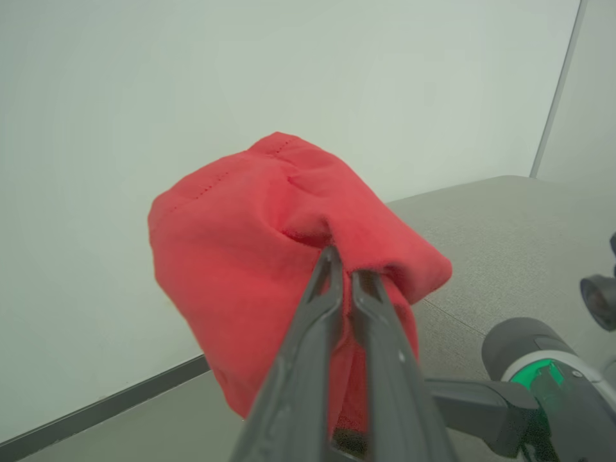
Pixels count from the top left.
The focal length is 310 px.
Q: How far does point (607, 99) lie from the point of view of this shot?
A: 1.12 metres.
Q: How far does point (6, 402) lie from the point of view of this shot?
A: 0.52 metres.
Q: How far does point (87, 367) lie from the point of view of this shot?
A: 0.59 metres.
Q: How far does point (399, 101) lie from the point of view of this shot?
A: 0.80 metres.
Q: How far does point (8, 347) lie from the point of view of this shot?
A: 0.50 metres.
